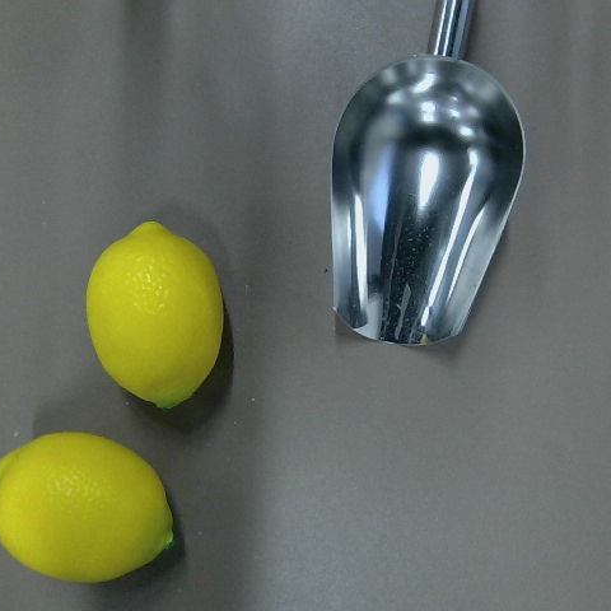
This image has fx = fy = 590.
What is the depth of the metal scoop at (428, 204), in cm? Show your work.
True size ≈ 14.7 cm
Endpoints: (428, 54), (428, 343)
Apparent size = 343 − 54 = 289 px
Depth = focal length × true size / apparent size = 590 × 14.7 / 289 = 30.0 cm
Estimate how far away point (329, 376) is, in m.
0.33
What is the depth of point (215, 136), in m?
0.34
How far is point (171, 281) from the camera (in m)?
0.28
